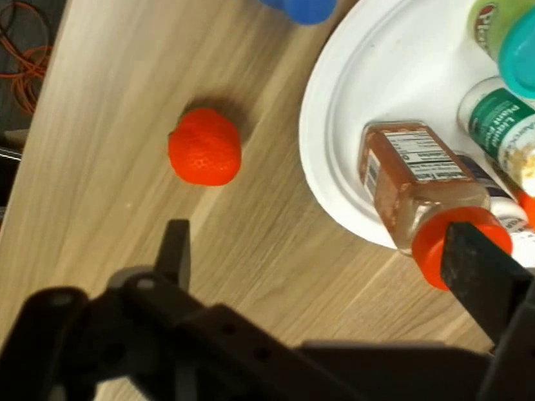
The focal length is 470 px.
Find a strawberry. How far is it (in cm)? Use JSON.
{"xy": [204, 146], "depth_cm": 26.1}
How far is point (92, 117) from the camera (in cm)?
29.1
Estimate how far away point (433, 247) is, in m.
0.22
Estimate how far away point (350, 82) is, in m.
0.29
